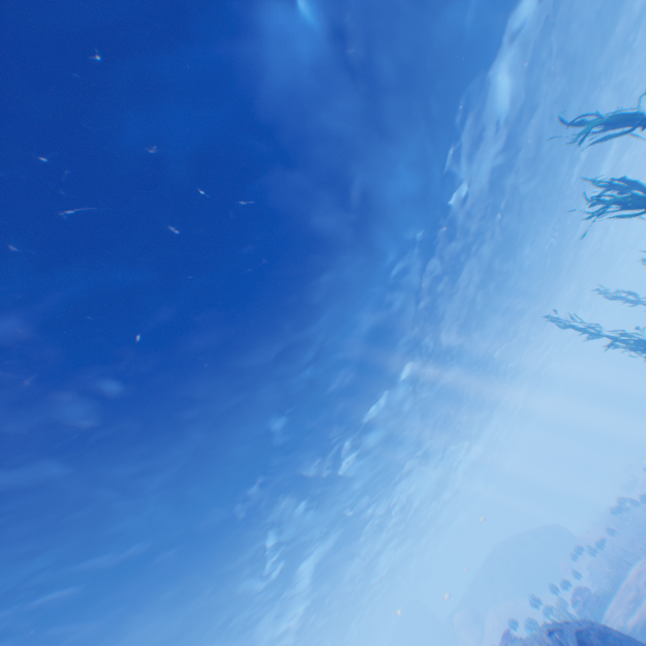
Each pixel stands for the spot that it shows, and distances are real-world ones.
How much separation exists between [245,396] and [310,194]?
22.0ft

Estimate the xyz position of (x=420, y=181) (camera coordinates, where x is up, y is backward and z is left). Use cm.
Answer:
(517, -1204, -355)

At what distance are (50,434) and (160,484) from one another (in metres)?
3.87

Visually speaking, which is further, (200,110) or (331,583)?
(331,583)

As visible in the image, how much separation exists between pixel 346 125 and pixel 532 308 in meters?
26.8

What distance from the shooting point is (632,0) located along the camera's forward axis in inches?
645

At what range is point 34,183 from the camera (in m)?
5.70

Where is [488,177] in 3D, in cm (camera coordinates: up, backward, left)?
(659, -1490, -748)

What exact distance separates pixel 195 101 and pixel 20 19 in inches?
102

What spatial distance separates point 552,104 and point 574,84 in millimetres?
2023

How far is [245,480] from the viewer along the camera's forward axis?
13.0 m

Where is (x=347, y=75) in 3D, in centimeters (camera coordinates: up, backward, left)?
(634, -849, -64)

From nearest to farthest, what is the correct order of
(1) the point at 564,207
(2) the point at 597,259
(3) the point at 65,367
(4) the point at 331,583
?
(3) the point at 65,367 < (1) the point at 564,207 < (4) the point at 331,583 < (2) the point at 597,259

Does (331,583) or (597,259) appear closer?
(331,583)

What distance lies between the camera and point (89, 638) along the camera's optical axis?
11262 mm

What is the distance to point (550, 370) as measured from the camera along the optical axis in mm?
49396

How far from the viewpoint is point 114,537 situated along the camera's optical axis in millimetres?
10091

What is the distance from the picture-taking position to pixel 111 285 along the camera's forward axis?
7.11 m

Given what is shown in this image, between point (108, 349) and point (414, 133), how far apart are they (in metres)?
11.0

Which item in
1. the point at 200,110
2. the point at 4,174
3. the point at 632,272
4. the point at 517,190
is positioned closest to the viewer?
the point at 4,174

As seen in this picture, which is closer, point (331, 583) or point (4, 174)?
point (4, 174)

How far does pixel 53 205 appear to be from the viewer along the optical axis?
19.6ft

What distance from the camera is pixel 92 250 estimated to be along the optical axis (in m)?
6.63
